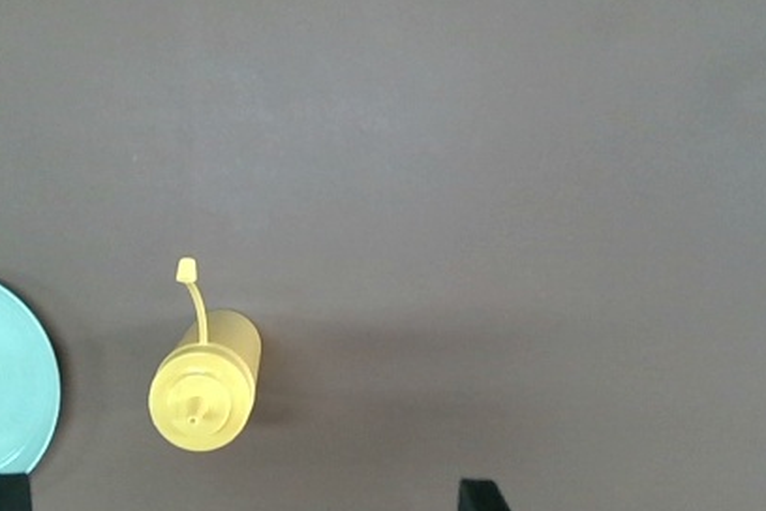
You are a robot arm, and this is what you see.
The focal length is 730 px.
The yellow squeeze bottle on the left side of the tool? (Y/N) Y
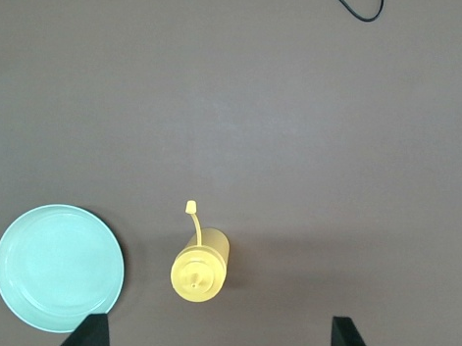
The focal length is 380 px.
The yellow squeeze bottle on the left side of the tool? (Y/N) Y
